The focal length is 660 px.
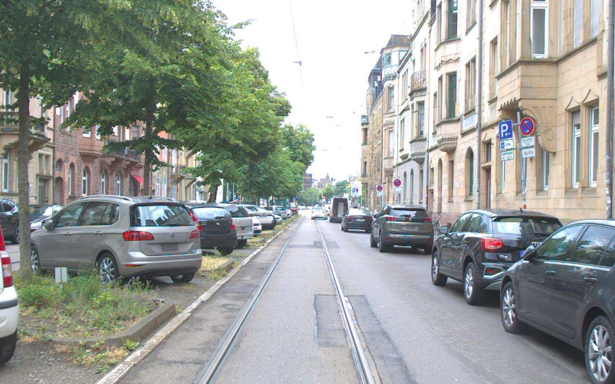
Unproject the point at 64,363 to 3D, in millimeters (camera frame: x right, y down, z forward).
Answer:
(-2234, 1509, 6093)

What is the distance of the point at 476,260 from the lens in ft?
34.3

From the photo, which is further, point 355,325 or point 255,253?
point 255,253

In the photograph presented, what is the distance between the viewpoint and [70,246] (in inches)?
476

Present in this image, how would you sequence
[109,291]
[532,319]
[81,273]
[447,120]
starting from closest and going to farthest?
[532,319], [109,291], [81,273], [447,120]

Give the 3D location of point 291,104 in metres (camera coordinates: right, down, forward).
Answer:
(-0.81, -4.44, 34.95)

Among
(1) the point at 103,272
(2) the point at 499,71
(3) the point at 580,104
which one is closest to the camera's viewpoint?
(1) the point at 103,272

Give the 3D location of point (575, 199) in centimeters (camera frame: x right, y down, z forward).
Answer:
(704, 18, 1712)

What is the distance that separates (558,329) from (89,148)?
40.6m

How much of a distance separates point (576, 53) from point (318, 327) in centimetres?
1253

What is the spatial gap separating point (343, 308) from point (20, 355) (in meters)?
4.88

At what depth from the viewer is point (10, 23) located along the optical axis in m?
9.68

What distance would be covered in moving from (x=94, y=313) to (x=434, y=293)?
20.0ft

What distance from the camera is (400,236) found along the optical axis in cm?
2180

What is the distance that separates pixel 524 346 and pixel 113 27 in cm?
722

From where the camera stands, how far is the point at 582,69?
55.2ft

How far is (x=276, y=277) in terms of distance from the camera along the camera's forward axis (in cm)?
1375

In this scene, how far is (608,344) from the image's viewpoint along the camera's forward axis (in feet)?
18.7

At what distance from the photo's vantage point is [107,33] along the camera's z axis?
34.0 feet

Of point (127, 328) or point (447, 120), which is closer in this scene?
point (127, 328)

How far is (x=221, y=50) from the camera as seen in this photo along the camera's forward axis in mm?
17852

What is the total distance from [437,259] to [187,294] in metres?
5.37
